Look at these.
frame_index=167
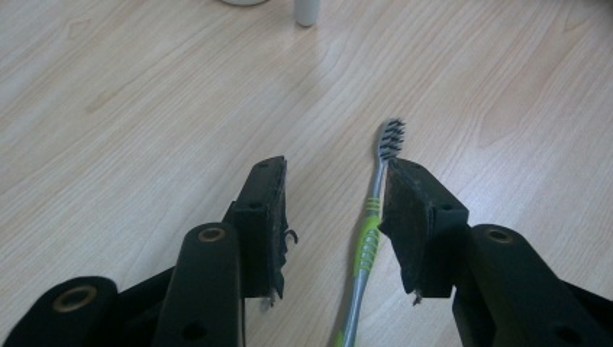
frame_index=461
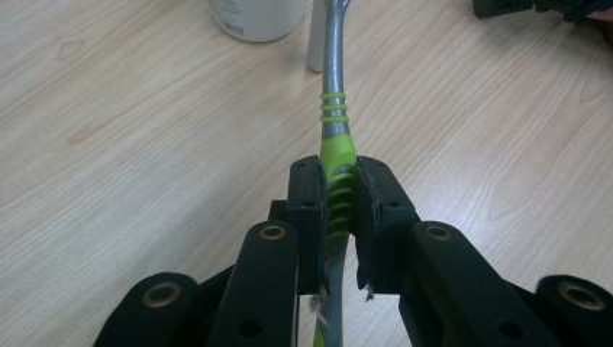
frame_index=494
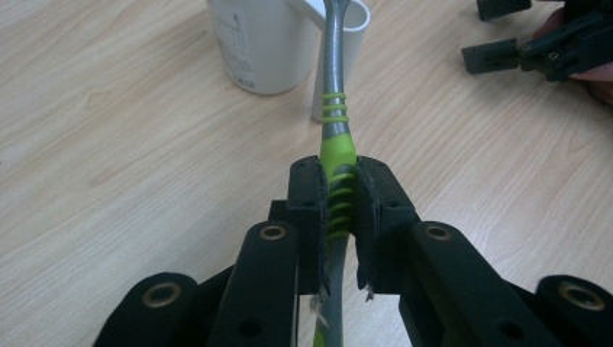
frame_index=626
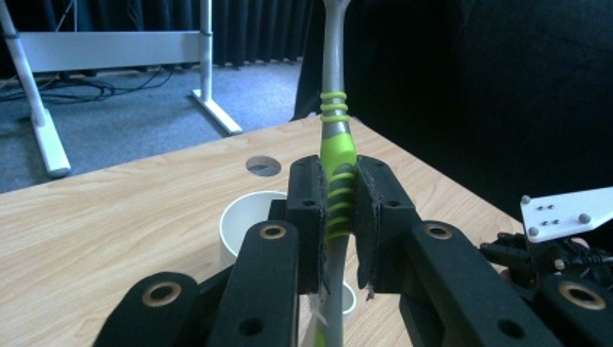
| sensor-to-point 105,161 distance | 51.5 inches |
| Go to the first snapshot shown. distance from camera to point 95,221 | 7.8 inches |
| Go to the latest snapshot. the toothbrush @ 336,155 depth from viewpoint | 4.0 inches |
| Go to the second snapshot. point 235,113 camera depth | 8.3 inches |
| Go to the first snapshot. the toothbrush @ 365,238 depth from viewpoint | 7.5 inches |
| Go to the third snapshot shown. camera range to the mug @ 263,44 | 7.7 inches |
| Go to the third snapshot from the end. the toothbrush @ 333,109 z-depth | 4.0 inches |
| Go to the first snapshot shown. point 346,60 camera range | 9.2 inches |
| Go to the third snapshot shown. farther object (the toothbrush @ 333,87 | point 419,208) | Point 419,208 |
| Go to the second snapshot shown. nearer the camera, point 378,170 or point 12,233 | Point 378,170 |
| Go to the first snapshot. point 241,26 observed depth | 9.3 inches |
